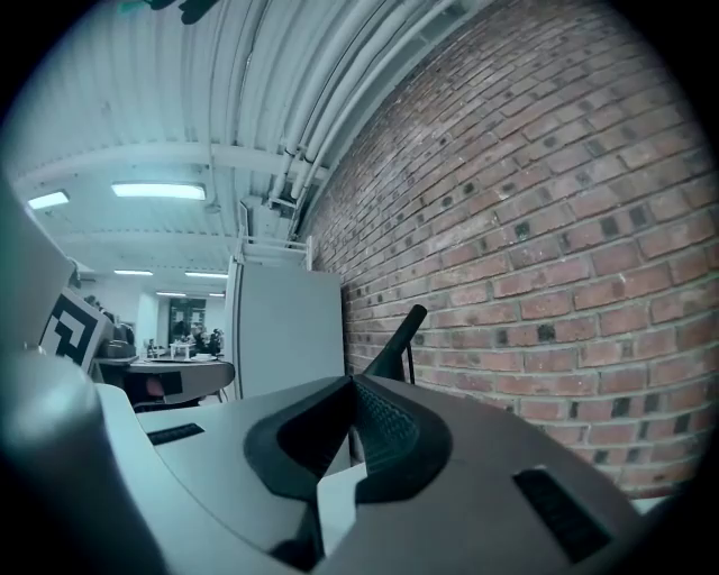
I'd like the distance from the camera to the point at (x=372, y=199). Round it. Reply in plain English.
It's roughly 80 cm from the lens.

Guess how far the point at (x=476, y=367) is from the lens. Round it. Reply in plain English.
Roughly 36 cm from the viewpoint.

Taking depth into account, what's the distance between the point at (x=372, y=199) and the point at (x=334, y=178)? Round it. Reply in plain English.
Approximately 74 cm.

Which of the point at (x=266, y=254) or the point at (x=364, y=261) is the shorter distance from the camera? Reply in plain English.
The point at (x=364, y=261) is in front.

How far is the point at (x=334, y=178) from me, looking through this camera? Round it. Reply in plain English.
127 cm.

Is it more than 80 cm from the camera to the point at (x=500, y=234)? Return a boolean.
false

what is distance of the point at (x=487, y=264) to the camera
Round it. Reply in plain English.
Depth: 36 cm.

